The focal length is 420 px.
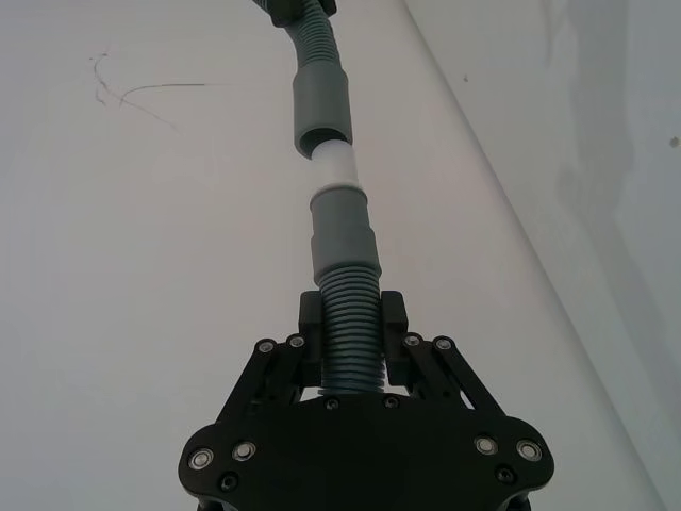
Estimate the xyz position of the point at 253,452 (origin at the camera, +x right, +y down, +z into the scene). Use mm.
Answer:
(-21, 48, 102)

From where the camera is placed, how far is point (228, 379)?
0.37m

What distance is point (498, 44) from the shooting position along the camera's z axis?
0.38 m

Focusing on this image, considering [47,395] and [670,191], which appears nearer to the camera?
[670,191]

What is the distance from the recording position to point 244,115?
481mm

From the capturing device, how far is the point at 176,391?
0.36m

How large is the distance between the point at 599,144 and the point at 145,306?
0.39 metres

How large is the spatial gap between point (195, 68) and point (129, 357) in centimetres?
34.2

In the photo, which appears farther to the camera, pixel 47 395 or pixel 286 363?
pixel 47 395

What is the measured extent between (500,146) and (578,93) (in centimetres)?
9.8

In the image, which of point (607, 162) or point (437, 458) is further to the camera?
point (607, 162)

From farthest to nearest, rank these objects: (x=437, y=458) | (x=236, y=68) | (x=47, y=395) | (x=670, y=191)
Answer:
(x=236, y=68) > (x=47, y=395) > (x=670, y=191) > (x=437, y=458)

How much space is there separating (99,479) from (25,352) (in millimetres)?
135

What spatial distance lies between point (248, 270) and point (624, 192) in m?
0.31

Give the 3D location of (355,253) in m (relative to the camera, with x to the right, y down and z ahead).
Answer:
(0.007, -0.001, 0.169)

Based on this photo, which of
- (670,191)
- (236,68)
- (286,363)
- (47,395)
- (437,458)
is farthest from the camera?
(236,68)

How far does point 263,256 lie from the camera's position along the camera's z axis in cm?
42.2

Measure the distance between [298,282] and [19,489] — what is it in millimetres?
270

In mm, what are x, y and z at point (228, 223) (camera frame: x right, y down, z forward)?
(-114, -35, 430)

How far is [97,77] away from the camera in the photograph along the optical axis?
0.48 m

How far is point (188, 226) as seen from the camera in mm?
423

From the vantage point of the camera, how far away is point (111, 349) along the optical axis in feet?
1.22

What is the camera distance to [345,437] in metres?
0.11
